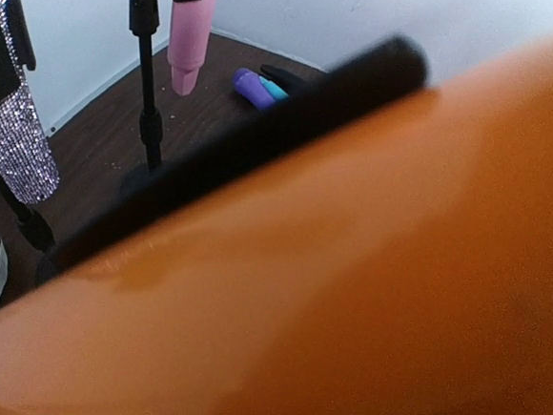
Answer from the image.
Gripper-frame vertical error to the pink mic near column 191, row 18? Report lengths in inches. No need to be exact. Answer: Up by 5in
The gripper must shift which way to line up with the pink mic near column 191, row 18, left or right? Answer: Left
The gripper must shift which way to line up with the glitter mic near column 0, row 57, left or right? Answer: Left
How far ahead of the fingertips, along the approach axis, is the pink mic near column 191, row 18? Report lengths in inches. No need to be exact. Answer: 7in
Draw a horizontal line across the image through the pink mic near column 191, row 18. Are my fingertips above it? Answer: No
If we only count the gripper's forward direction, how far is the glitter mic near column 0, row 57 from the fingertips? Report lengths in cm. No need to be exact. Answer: 4cm
